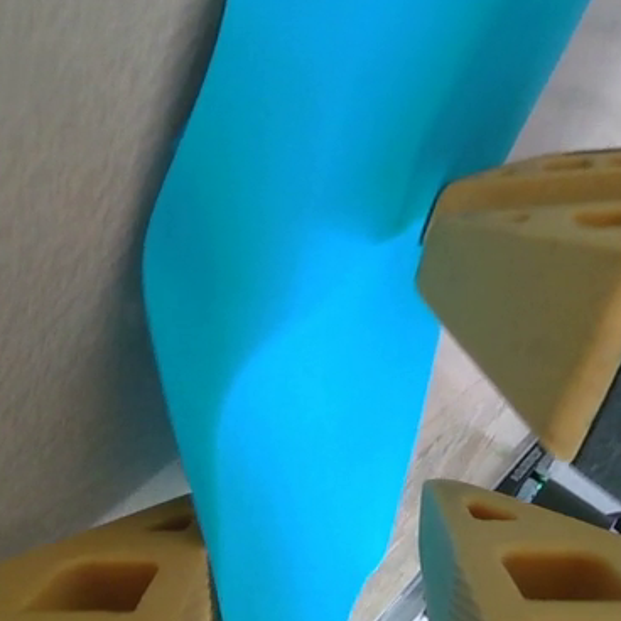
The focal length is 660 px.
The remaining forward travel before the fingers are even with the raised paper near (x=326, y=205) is 2 cm.
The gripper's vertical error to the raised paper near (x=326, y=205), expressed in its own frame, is 4 cm up.
